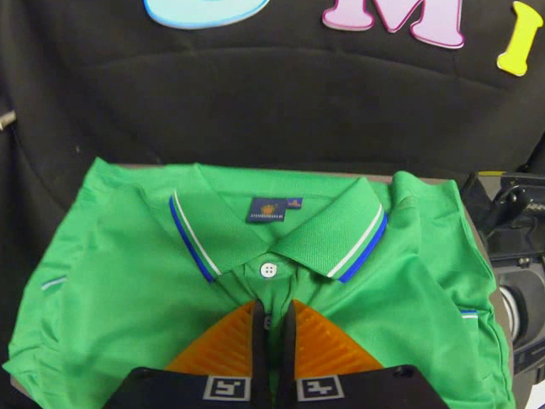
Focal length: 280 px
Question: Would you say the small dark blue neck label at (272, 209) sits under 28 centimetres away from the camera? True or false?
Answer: True

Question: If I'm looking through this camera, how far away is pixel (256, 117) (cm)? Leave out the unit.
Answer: 62.4

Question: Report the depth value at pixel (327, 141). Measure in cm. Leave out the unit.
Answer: 67.9

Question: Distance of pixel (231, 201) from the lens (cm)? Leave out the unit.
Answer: 22.5

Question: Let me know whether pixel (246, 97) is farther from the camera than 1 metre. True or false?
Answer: False

